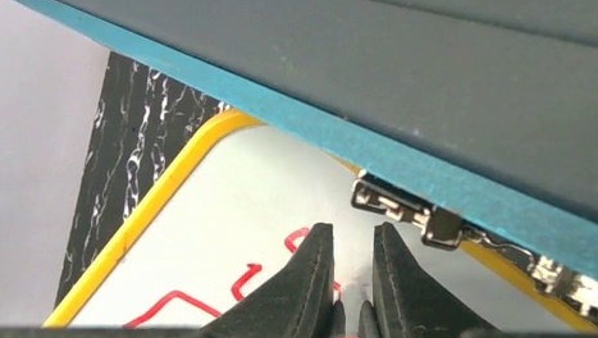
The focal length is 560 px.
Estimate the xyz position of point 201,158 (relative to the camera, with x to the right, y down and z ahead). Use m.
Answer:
(-0.029, -0.003, 0.175)

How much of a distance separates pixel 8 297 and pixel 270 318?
0.749 m

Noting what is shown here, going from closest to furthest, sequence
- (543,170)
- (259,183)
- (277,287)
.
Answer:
(543,170)
(277,287)
(259,183)

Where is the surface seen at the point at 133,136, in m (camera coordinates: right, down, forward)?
(-0.198, -0.040, 0.700)

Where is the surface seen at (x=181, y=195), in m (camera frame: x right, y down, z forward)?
(-0.036, 0.008, 0.179)

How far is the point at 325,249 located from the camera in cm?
12.3

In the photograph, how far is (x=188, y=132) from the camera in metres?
0.623

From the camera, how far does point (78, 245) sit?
72.6 centimetres

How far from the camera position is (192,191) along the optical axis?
0.588ft

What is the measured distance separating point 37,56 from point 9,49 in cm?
3.3

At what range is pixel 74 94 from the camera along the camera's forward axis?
2.593ft

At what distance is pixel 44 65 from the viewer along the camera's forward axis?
0.763 meters

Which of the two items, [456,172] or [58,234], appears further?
[58,234]

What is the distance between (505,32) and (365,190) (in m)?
0.029

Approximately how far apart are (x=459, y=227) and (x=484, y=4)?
0.096ft

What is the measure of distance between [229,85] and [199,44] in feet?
0.041

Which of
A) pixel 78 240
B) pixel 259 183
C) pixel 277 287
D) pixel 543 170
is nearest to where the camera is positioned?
pixel 543 170

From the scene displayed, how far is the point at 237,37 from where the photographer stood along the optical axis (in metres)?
0.088

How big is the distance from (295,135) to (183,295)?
13.5 cm

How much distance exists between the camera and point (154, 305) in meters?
0.195

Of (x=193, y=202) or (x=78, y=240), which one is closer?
(x=193, y=202)

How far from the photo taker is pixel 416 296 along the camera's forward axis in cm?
9.3
